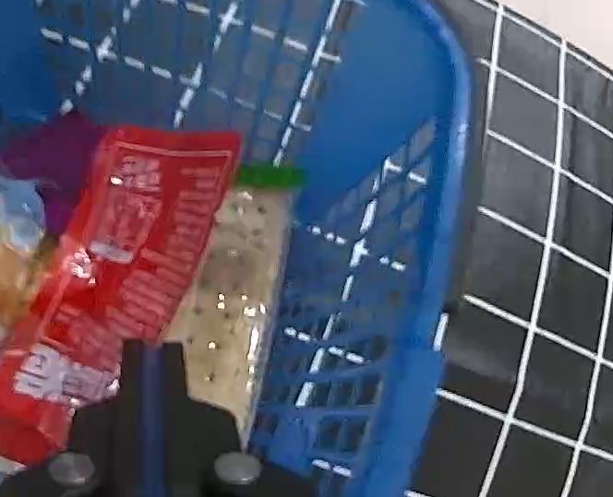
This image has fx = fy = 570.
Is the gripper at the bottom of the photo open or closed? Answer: The gripper appears to be closed.
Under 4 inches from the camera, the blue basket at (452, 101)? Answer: no
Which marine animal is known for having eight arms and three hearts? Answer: The octopus has eight arms and three hearts.
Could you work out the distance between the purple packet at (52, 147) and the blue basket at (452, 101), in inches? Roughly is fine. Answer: 6 inches
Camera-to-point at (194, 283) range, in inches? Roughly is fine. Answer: 8 inches
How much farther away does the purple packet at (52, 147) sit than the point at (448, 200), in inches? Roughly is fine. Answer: 3 inches
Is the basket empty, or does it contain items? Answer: The basket contains several items.
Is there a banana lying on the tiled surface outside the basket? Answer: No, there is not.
